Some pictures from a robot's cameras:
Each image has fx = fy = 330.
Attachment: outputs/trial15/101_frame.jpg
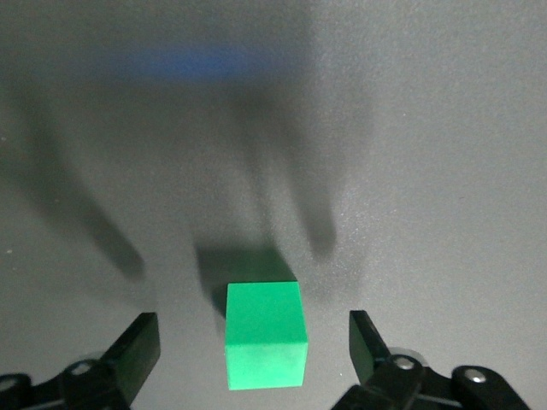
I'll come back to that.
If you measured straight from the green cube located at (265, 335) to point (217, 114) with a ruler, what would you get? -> Approximately 3.5 in.
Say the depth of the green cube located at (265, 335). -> Approximately 5.4 in.
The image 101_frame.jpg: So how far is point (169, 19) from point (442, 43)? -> Approximately 3.2 in.
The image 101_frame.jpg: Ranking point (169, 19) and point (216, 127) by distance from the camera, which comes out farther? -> Point (216, 127).
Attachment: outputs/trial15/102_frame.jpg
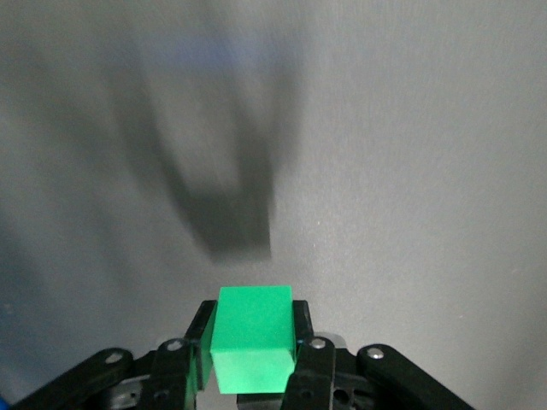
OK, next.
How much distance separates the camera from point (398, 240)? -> Approximately 7.6 in.
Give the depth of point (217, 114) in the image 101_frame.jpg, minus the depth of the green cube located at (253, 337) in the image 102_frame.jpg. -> -1.0 in.
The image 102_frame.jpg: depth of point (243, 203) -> Approximately 6.9 in.
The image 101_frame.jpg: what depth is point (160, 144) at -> Approximately 4.5 in.
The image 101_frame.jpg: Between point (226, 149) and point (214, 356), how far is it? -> Approximately 5.0 in.
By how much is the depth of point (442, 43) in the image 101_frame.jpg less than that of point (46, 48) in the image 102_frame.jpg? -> 1.3 in.
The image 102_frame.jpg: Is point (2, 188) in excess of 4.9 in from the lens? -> Yes.
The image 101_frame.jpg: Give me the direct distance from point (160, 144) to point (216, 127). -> Approximately 0.8 in.
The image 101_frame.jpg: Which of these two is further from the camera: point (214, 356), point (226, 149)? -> Point (214, 356).
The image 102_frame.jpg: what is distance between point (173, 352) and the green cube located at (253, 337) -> Approximately 1.4 in.
